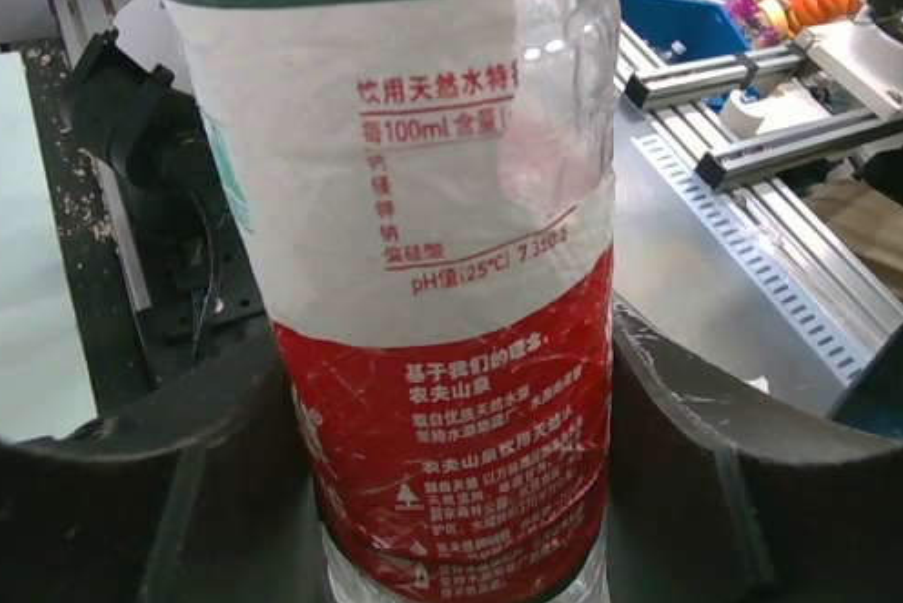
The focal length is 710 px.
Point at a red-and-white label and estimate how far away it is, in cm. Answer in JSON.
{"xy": [457, 454], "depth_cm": 8.8}
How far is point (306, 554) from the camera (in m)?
0.10
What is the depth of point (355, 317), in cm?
8.1
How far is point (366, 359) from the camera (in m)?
0.08
